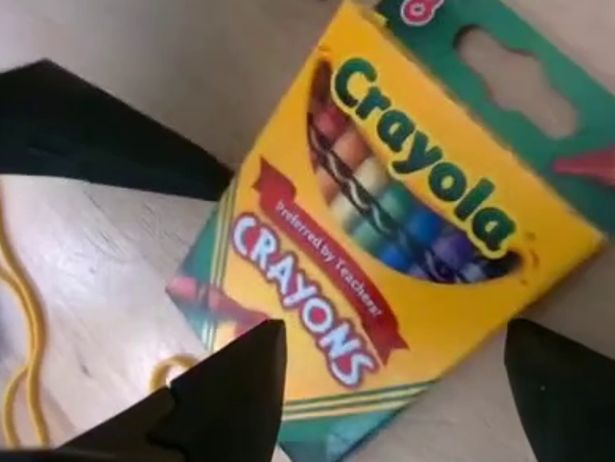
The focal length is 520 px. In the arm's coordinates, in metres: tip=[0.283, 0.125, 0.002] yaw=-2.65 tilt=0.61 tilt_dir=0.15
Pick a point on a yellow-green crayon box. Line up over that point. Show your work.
Yellow-green crayon box: at (388, 258)
Where the gripper would land: (413, 337)
Gap right in the image ≈ -0.006 m
Gap up in the image ≈ 0.017 m
Image right, in the arm's axes = (cos(yaw), sin(yaw)) = (cos(-2.65), sin(-2.65)) = (-0.882, -0.472)
Image up, in the arm's axes = (-sin(yaw), cos(yaw)) = (0.472, -0.882)
Move = gap right × image right + gap up × image up = -0.006 × (-0.882, -0.472) + 0.017 × (0.472, -0.882) = (0.013, -0.012) m
Target = tip + move = (0.283, 0.125) + (0.013, -0.012) = (0.296, 0.113) m
Distance to move = √(0.013² + (-0.012)²) = 0.018 m
Lined up to begin with (within 0.02 m)? 0.018 < 0.02, so yes
